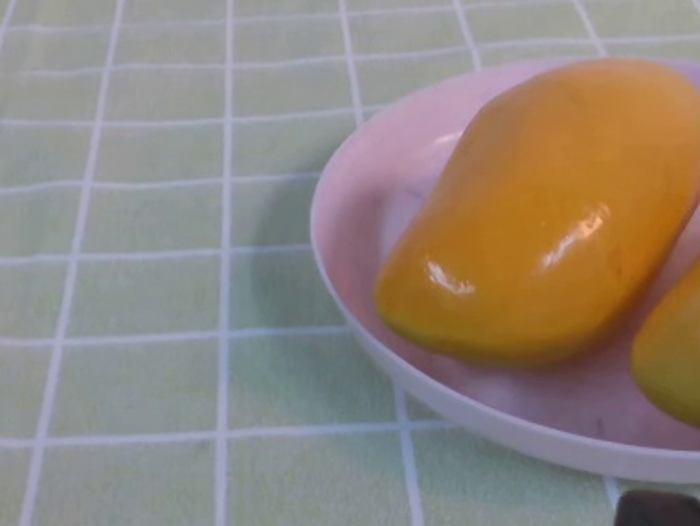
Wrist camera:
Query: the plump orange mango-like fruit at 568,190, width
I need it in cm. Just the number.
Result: 6
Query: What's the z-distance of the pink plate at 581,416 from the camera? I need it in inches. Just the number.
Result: 11
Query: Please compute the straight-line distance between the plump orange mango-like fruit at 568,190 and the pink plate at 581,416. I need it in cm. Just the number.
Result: 6
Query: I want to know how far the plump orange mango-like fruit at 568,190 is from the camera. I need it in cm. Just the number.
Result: 28
